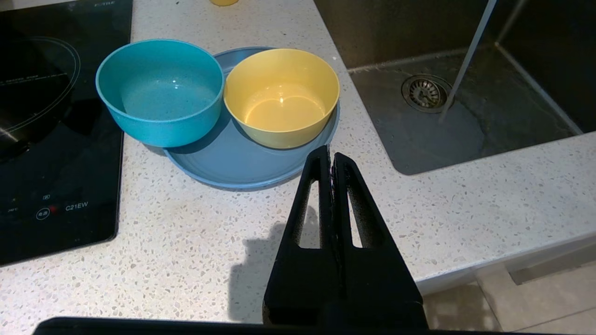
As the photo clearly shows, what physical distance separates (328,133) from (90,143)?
26.6 centimetres

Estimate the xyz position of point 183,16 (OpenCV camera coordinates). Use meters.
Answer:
(-0.176, -0.237, 0.461)

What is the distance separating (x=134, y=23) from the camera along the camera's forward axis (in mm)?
449

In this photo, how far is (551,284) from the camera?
39.27 inches

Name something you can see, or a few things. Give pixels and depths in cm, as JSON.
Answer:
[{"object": "plate", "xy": [232, 158], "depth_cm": 32.4}]

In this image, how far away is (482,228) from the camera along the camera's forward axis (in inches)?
11.33

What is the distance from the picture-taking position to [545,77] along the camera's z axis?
637 millimetres

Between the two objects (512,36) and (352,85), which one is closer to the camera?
(352,85)

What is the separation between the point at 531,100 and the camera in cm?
64.6

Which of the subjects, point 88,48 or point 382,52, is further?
point 382,52

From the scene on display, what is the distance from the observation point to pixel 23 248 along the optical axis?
0.276m

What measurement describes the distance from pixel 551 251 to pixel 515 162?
9.5cm

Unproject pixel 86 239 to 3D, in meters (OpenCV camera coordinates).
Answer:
(-0.196, 0.063, 0.279)

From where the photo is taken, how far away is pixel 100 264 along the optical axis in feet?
0.886

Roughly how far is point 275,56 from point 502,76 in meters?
0.591

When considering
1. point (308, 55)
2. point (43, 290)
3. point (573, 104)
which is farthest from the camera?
point (573, 104)

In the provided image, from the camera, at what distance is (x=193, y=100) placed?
1.119 ft

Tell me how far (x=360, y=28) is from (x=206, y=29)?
309 millimetres
